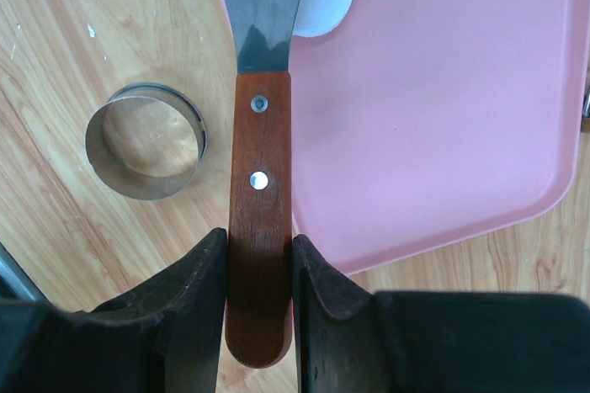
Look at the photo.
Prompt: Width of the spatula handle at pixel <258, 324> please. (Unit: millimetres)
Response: 24 millimetres

